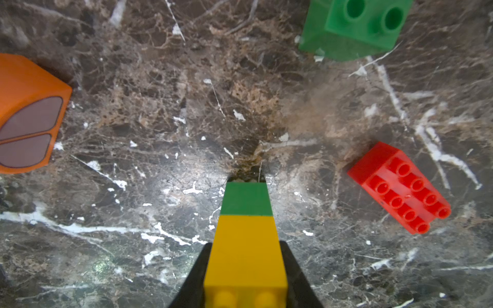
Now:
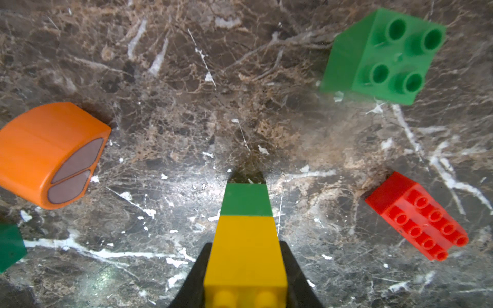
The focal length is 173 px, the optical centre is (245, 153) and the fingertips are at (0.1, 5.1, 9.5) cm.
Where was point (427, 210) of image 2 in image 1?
[409, 179]
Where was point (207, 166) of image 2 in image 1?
[179, 132]
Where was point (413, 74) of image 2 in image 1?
[393, 8]
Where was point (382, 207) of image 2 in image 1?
[363, 177]
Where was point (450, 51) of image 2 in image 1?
[440, 5]
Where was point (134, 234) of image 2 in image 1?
[105, 207]
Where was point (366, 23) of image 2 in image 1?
out of view
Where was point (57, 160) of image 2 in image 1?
[0, 113]
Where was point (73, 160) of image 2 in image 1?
[23, 117]
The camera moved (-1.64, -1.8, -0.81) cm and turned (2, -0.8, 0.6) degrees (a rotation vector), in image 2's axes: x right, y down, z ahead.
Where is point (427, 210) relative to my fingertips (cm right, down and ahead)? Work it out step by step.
Match in image 1: (409, 179)
Lens distortion: small, but non-square pixels can throw off triangulation
Depth ~ 12.2 cm
Right of the camera ~ 12.9 cm
Down from the camera ~ 3.8 cm
Offset = (right, down, depth) - fingertips = (12.9, 3.8, 12.2) - (0.1, 5.1, 9.5) = (12.8, -1.3, 2.7) cm
Between the fingers? no
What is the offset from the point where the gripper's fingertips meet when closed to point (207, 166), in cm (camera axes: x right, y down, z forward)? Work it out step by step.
Match in image 1: (179, 132)
Lens distortion: small, but non-square pixels can throw off triangulation
Depth ~ 13.3 cm
Right of the camera = (x - centre x) * depth / focal length = (207 - 245) * 13.3 / 173 = -2.9 cm
Down from the camera = (y - centre y) * depth / focal length = (166 - 153) * 13.3 / 173 = 1.0 cm
Offset = (right, down, depth) - fingertips = (-2.9, 1.0, 13.3) - (0.1, 5.1, 9.5) = (-3.0, -4.1, 3.8) cm
Between the fingers? no
